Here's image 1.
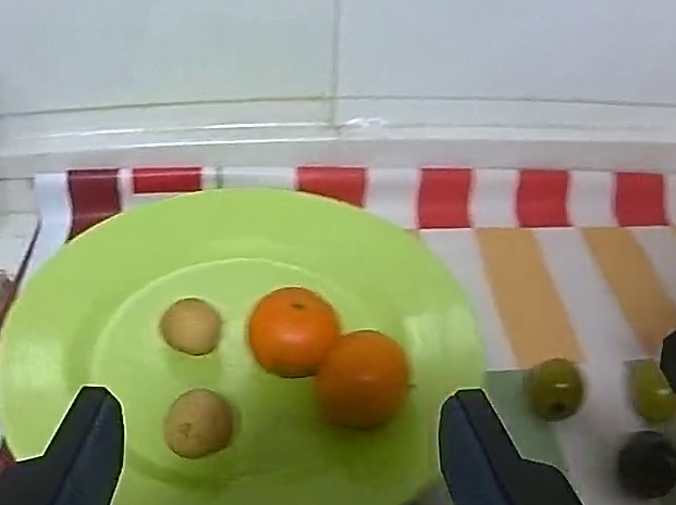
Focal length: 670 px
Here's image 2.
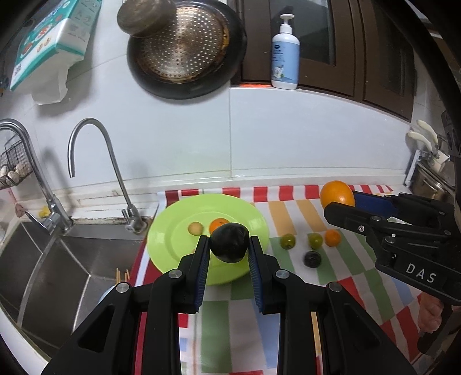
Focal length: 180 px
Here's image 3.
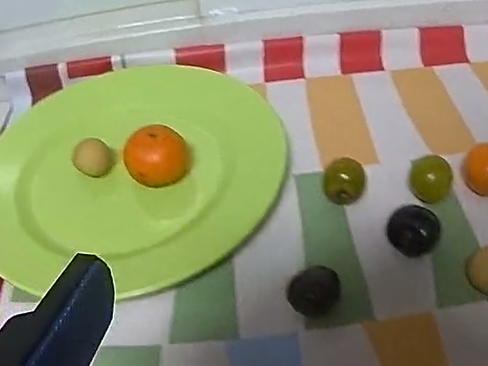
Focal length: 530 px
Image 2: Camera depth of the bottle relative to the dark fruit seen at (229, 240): farther.
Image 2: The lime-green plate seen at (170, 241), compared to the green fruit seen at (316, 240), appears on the left side in the image.
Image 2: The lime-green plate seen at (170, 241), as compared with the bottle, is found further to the left in the image.
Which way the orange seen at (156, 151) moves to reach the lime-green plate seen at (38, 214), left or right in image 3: left.
